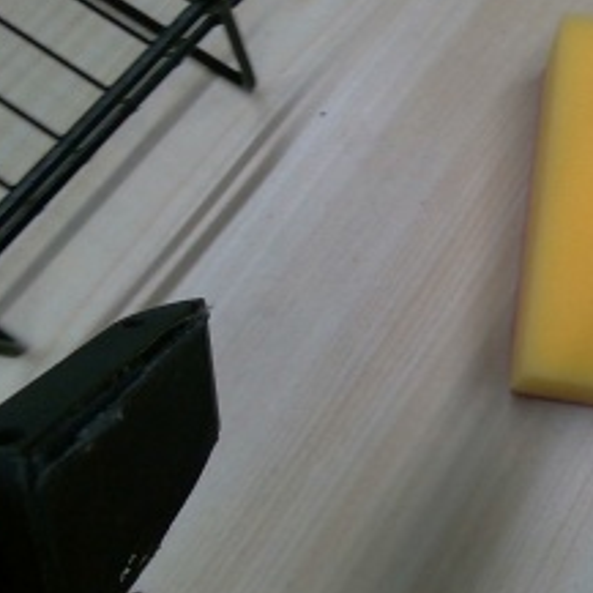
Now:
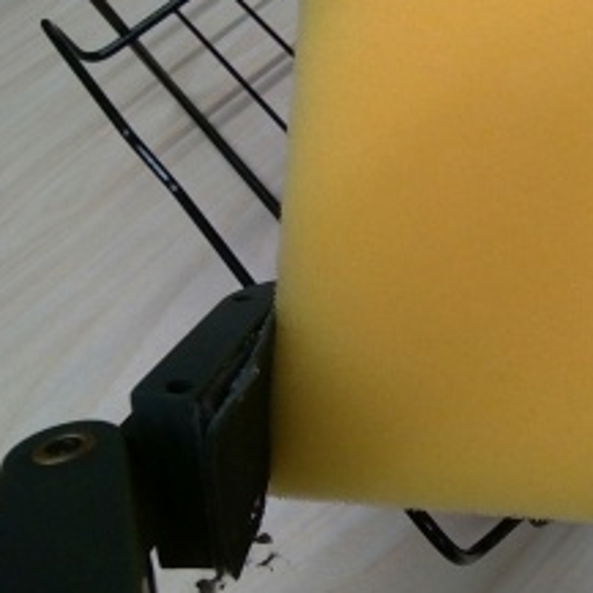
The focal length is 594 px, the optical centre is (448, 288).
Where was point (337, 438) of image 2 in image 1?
out of view
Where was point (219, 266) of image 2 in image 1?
out of view
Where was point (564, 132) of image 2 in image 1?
out of view
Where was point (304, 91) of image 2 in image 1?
out of view
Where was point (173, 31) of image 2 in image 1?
out of view
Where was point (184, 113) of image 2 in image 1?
out of view
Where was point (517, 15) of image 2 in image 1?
out of view
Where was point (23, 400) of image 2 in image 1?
out of view
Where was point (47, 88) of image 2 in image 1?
out of view
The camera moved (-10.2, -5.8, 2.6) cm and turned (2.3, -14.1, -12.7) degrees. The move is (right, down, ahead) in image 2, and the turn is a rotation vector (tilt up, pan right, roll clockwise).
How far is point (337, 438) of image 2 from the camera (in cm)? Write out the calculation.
In image 1: out of view, so can't triangulate
Depth ≈ 8.2 cm
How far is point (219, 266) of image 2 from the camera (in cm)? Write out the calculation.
In image 1: out of view, so can't triangulate
Depth ≈ 20.3 cm
